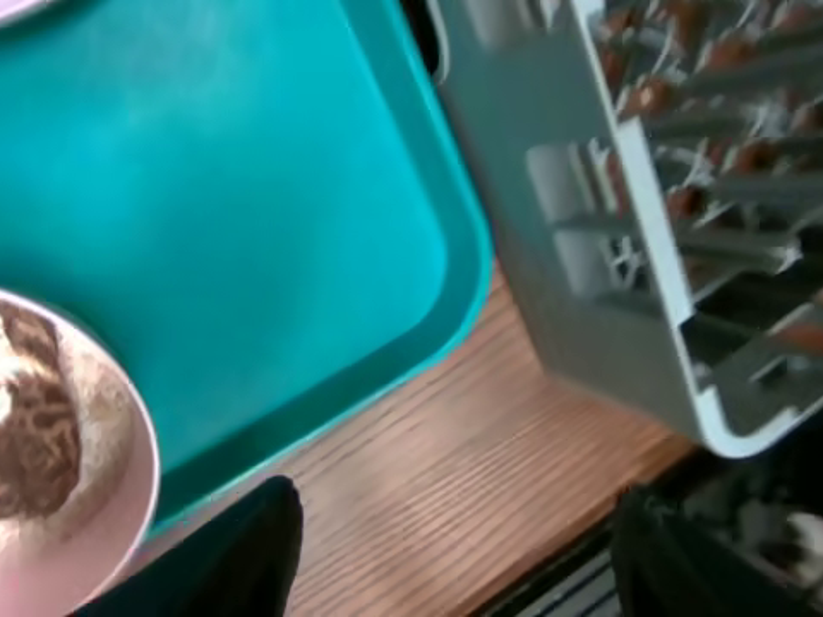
Input: For a straight-on approach to the pale pink bowl at <67, 576>, what lateral and vertical repositioning does the gripper need first? Round it.
Output: Roughly 13 centimetres to the left and 9 centimetres down.
Input: For a straight-on approach to the teal serving tray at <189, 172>, what lateral and vertical repositioning does the gripper need first? Round it.
Output: Roughly 10 centimetres to the left and 3 centimetres up.
Input: what is distance of the teal serving tray to the camera
Round it.
Output: Estimated at 20 centimetres.
